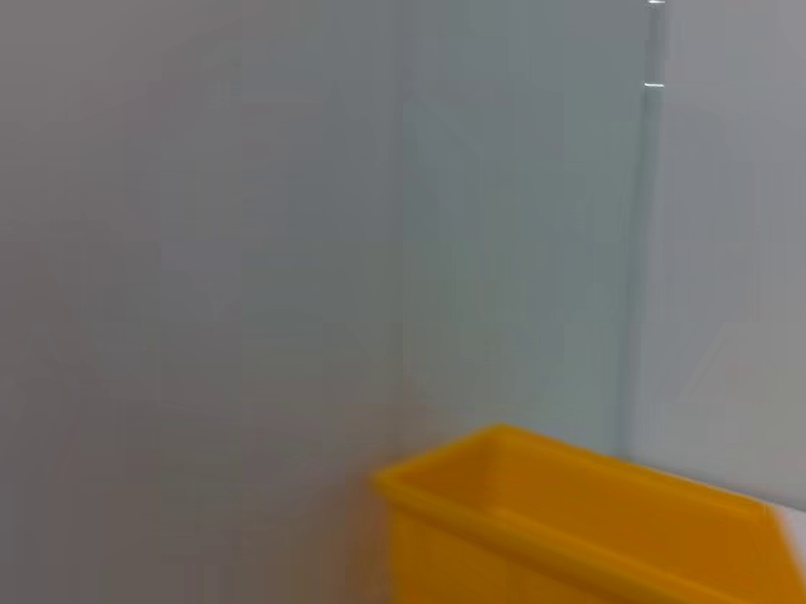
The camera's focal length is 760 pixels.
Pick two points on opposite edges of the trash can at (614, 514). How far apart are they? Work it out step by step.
Real size ≈ 22.0 cm
Edges: (387, 514), (776, 514)
Size in pixels = 776 − 387 = 389 px
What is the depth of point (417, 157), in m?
0.49
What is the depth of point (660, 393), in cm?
81.1
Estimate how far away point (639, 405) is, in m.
0.83
